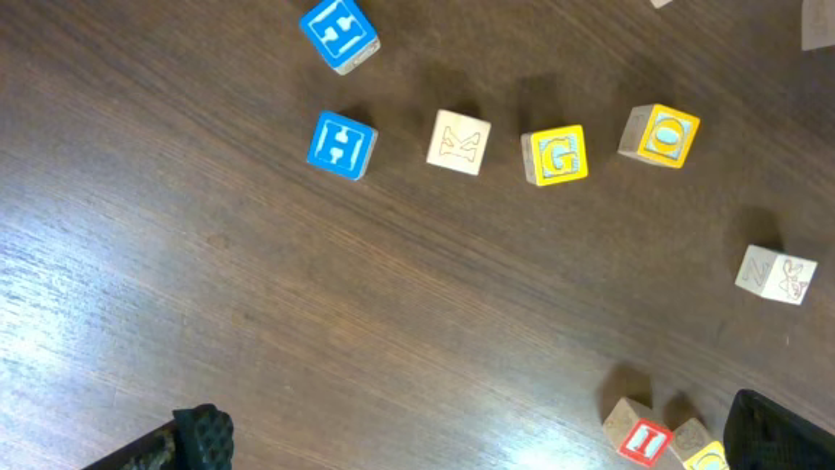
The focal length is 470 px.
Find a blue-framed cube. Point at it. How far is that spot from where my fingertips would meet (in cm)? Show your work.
Where the fingertips would meet: pixel (460, 428), depth ≈ 9.5 cm
Blue-framed cube: pixel (342, 138), depth ≈ 26.0 cm
Forward = object depth - fingertip depth = 26.0 - 9.5 = 16.5 cm
Right of the fingertips ≈ -6.7 cm
Down from the fingertips ≈ -10.2 cm
Total distance = √(forward² + right² + down²) = √(16.5² + (-6.7)² + (-10.2)²) = 20.5 cm
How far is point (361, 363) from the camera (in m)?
0.33
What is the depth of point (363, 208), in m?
0.30
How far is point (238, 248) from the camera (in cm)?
30.0
